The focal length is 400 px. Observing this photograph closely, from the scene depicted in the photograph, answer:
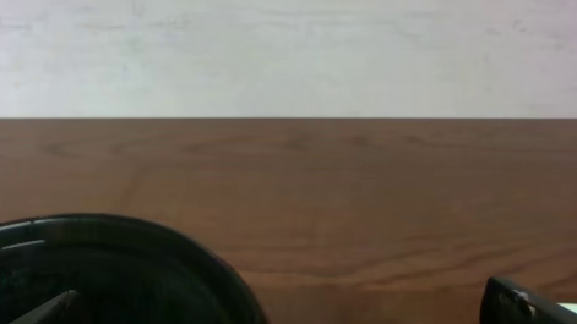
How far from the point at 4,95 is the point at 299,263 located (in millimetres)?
549

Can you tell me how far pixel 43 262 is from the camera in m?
0.325

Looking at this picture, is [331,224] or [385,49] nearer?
[331,224]

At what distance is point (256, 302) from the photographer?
0.981 feet

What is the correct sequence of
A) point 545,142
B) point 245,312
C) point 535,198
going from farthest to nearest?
point 545,142
point 535,198
point 245,312

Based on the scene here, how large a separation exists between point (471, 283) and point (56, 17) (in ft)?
1.974

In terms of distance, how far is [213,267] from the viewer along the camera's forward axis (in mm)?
318

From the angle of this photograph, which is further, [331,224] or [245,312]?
[331,224]

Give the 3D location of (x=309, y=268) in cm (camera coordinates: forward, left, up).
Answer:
(34.1, -1.8, -9.2)

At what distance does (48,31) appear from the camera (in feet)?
1.810

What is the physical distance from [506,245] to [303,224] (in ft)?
0.624

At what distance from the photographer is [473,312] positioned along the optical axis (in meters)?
0.304

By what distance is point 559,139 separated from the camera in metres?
0.571

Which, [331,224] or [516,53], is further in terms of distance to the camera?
[516,53]

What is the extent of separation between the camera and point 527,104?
0.623 m

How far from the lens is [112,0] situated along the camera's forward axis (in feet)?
1.756

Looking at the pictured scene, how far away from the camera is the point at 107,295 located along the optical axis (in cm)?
30.2

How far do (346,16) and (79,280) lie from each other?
0.461 m

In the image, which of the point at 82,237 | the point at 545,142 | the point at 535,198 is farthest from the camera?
the point at 545,142

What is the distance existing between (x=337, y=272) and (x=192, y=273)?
0.397 feet

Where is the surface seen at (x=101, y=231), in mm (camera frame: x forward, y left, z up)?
(349, 169, -63)

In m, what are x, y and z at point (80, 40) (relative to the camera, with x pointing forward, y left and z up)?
(0.559, 0.299, 0.174)

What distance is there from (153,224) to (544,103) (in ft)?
1.957
